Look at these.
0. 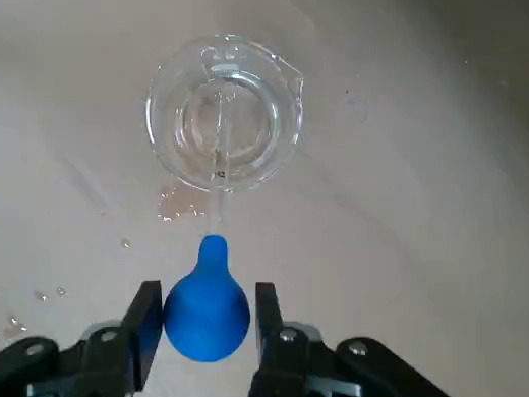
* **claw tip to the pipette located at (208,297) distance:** 6 mm
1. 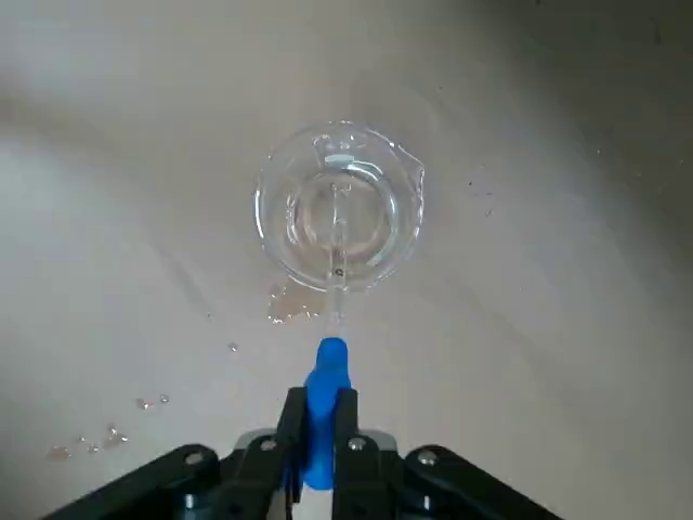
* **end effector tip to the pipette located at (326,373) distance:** 14 mm
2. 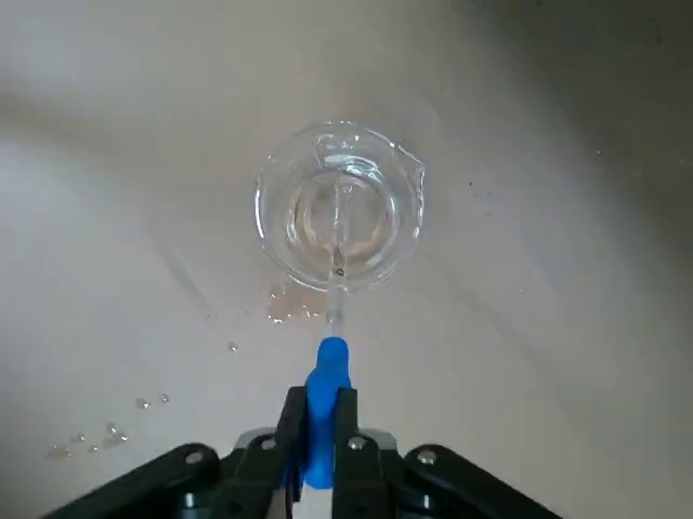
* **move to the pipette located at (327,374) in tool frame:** right: 1 mm, up: 13 mm, back: 1 mm
